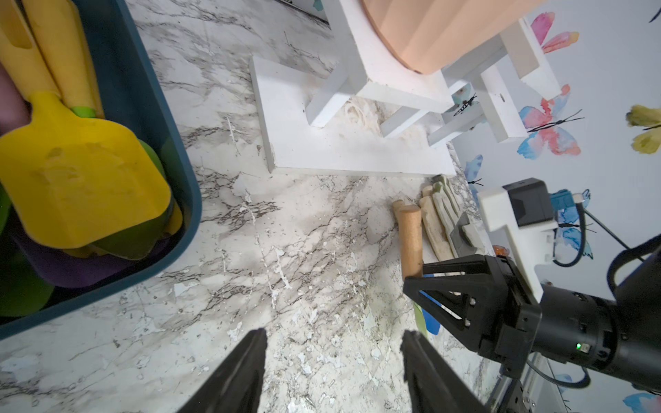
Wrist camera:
Of the green shovel at pixel [410, 236] and the yellow shovel at pixel [81, 179], which is a longer way from the camera?
Options: the green shovel | the yellow shovel
the green shovel
Measure the green shovel at pixel [410, 236] to the storage box at pixel [136, 71], straight line.
Options: 27cm | 14cm | 50cm | 94cm
27cm
Which is farther out, the storage box at pixel [136, 71] or the glove at pixel [443, 214]?
Options: the storage box | the glove
the glove
what depth is the spot at pixel [438, 82] at
Options: 111cm | 25cm | 53cm | 12cm
25cm
Which object, the spot at pixel [530, 318] or the spot at pixel [206, 104], has more distance to the camera?
Options: the spot at pixel [206, 104] | the spot at pixel [530, 318]
the spot at pixel [206, 104]
The spot at pixel [206, 352] is how far from the camera?
Options: 20cm | 10cm
20cm
